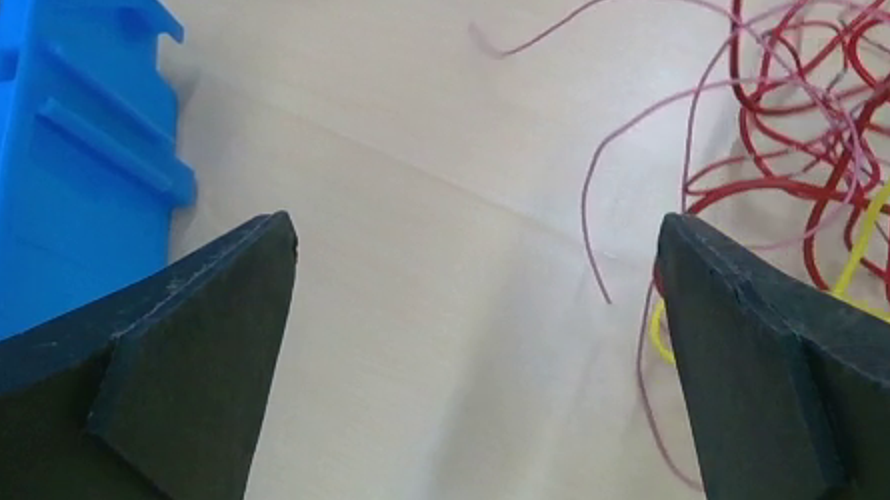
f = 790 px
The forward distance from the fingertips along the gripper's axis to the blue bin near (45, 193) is 5.1 centimeters.
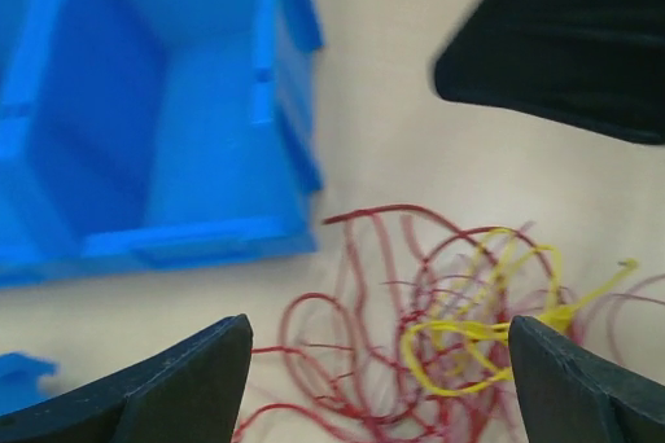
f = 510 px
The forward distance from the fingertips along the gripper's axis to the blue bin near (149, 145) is 24.0 centimeters.
